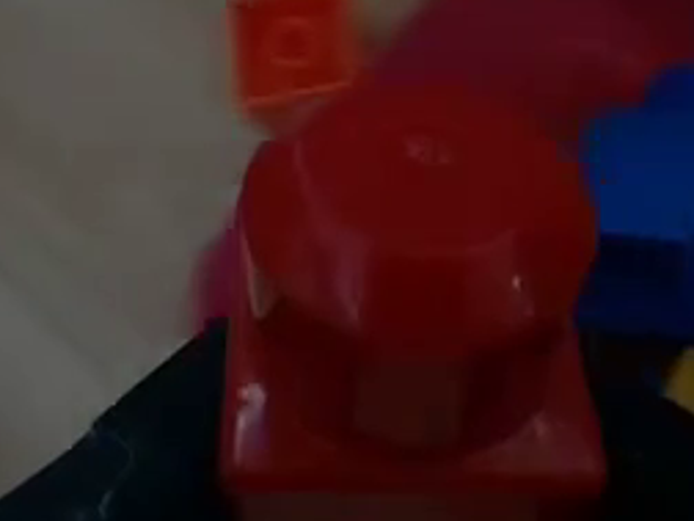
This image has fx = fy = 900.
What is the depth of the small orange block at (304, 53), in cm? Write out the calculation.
Real span ≈ 3.3 cm
Edge pixels: (233, 66), (361, 44)
Span in pixels = √((361 − 233)² + (66 − 44)²) = 130 px
Distance from the camera = focal length × real span / span in pixels = 900 × 3.3 / 130 = 22.8 cm
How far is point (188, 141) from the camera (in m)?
0.255
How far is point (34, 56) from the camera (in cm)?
27.5
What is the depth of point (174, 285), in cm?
24.5
